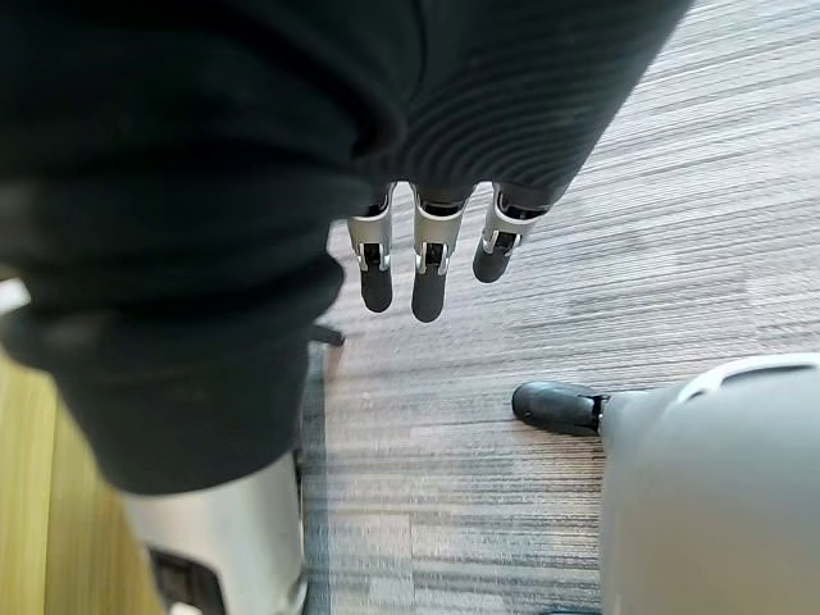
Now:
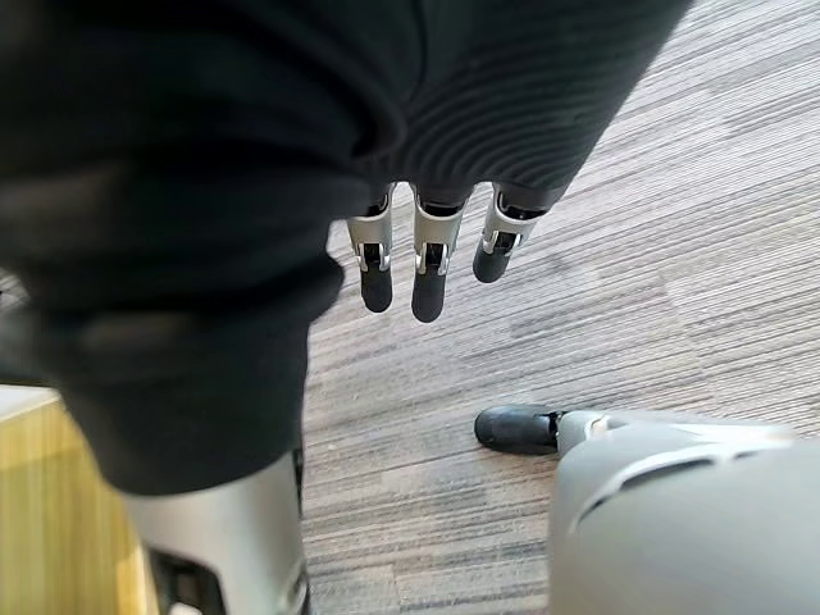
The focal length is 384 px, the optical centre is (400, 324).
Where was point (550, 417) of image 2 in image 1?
[594, 399]
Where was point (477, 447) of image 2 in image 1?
[511, 419]
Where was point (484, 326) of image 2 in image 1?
[541, 297]
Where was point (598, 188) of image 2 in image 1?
[692, 167]
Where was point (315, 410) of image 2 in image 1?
[355, 357]
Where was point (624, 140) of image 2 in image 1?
[731, 117]
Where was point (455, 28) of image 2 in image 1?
on the gripper
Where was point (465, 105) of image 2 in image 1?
on the gripper
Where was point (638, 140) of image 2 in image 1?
[747, 119]
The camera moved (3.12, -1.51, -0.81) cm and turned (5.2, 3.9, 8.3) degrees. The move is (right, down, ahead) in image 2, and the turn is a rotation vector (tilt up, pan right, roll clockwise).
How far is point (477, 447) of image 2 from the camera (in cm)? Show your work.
In image 1: (511, 419)
Lens distortion: small
With the camera's turn undone = (511, 419) rotated by (-5.2, -3.9, -8.3) degrees = (501, 439)
Parallax in x = 501 − 477 = 24 px
Pixels from centre = 501 − 400 = 101 px
Depth = (focal length × move right − pixels from centre × move ahead) ÷ parallax = (384 × 3.12 − 101 × (-0.81)) ÷ 24 = (1198.08 − (-81.81)) ÷ 24 = 1279.89 ÷ 24 = 53.3 cm
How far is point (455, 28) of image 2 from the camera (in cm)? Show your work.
In image 1: it moves with the camera, so can't triangulate
Depth by eye ≈ 4.6 cm
